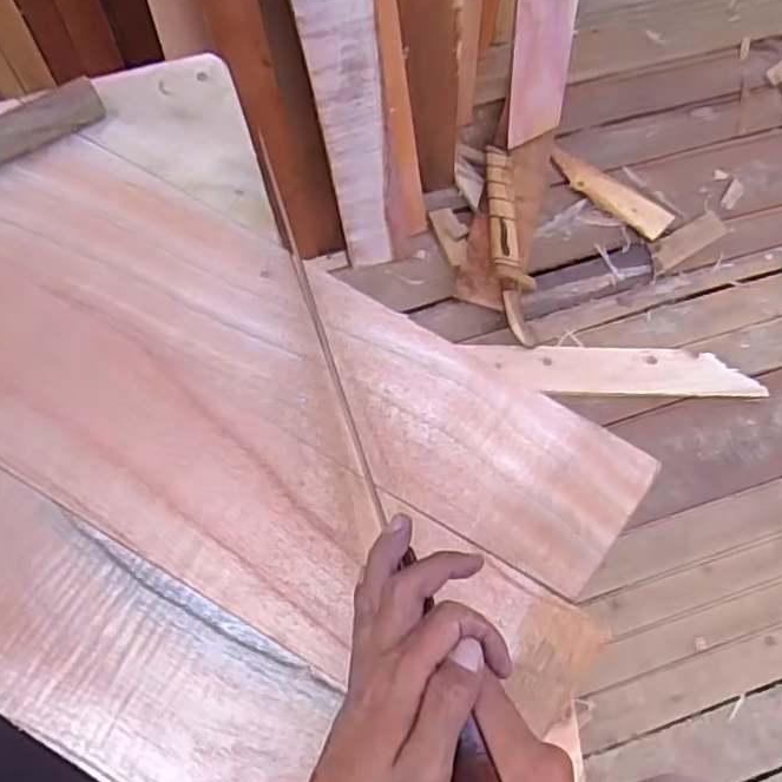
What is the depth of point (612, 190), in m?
1.476
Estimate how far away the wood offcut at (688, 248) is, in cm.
145.1
